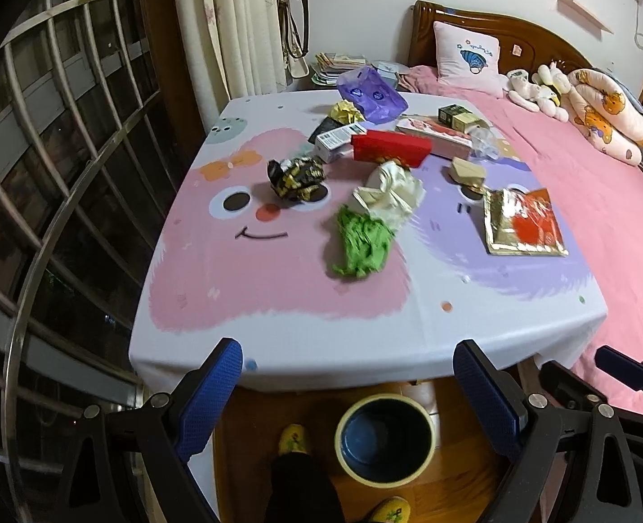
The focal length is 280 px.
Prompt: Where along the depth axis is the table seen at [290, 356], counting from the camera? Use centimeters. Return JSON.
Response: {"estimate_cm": 25.8}

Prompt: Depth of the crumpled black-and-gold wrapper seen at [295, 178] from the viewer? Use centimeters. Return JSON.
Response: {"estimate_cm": 33.2}

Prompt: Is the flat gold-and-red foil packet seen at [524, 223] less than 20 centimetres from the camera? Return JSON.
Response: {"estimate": false}

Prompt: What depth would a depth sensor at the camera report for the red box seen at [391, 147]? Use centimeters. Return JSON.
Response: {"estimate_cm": 33.9}

